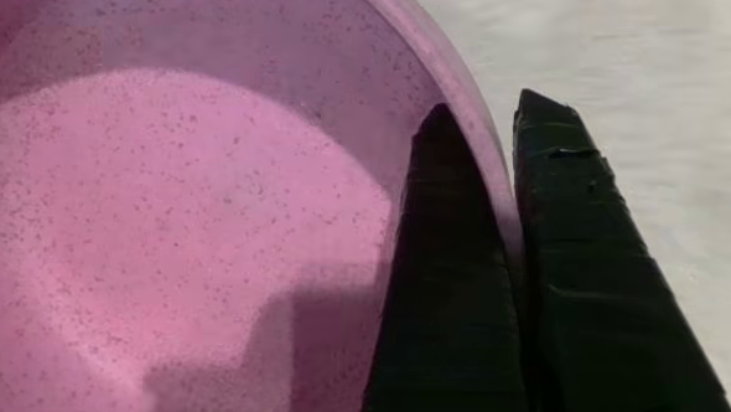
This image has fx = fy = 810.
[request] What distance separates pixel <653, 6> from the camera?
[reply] Roughly 25.3 centimeters.
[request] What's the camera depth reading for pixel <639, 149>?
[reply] Roughly 23.9 centimeters.
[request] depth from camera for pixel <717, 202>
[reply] Roughly 23.2 centimeters.
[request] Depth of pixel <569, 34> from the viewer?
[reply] Roughly 25.4 centimeters.
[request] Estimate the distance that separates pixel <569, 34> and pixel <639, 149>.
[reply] Roughly 4.4 centimeters.
